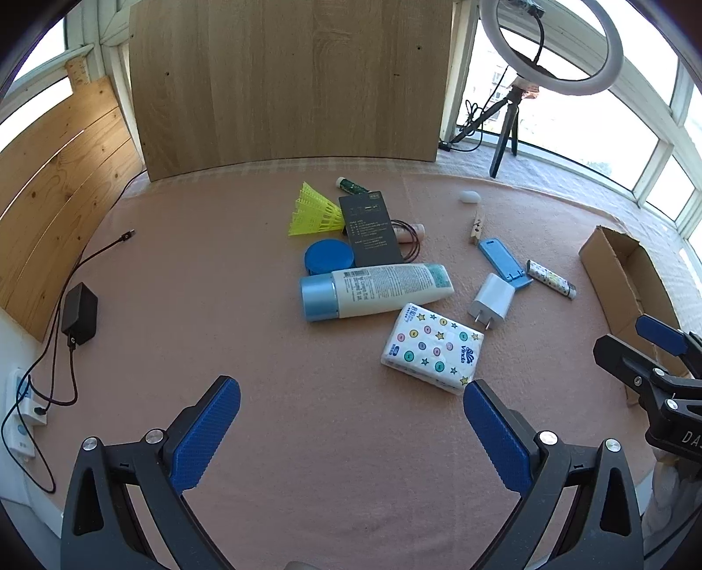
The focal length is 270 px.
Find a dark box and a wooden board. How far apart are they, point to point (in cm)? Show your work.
Dark box: at (373, 230), depth ≈ 28.0 cm
Wooden board: at (289, 83), depth ≈ 30.8 cm
Offset across the image ≈ 28.5 cm
Depth offset = 30.8 − 28.0 = 2.8 cm
Straight-line distance = √(offset across the image² + depth offset²) = √(28.5² + 2.8²) = 28.6 cm
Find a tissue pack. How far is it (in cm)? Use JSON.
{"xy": [432, 348], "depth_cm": 20.0}
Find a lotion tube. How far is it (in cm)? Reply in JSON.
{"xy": [373, 291], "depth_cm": 23.0}
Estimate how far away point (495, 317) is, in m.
0.230
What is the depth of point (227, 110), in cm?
32.5
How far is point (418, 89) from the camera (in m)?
0.322
